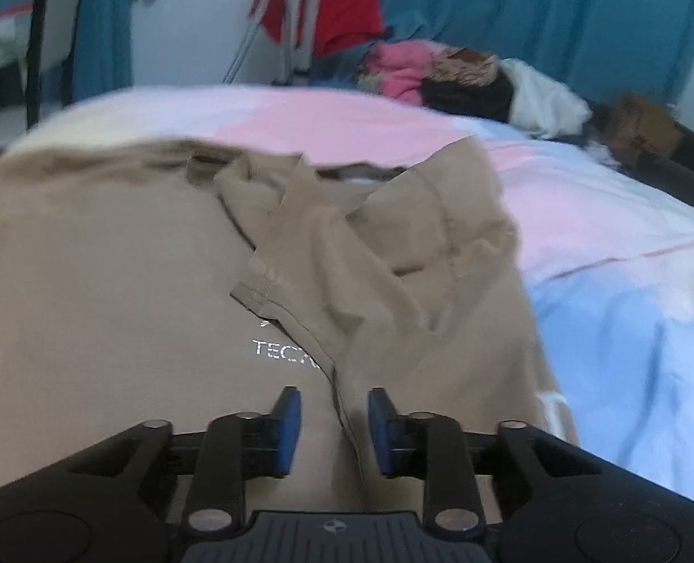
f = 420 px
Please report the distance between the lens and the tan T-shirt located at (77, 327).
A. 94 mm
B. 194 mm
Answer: B. 194 mm
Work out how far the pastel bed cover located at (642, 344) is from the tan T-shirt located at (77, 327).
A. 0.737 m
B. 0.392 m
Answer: B. 0.392 m
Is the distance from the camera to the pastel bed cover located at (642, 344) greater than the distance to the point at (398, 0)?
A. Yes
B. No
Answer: B. No
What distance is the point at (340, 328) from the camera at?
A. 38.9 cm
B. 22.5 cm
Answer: B. 22.5 cm
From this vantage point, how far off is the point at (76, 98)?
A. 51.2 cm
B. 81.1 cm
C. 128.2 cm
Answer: C. 128.2 cm
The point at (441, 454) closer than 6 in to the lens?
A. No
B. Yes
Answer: B. Yes
